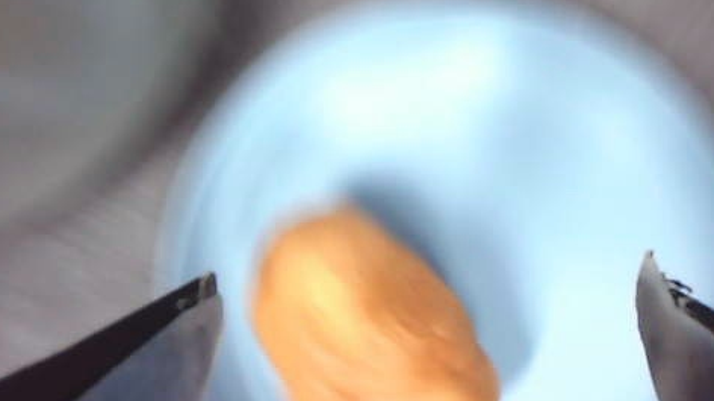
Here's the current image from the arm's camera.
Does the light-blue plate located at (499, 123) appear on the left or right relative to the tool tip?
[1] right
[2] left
[1] right
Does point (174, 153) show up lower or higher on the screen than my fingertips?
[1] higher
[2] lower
[1] higher
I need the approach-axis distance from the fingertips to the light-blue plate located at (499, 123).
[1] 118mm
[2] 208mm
[1] 118mm
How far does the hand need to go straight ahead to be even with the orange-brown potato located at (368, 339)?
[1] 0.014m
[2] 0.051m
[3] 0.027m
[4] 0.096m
[2] 0.051m
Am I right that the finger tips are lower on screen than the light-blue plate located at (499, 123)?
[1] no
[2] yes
[2] yes
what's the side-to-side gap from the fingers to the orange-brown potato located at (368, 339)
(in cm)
Left by 1.8cm
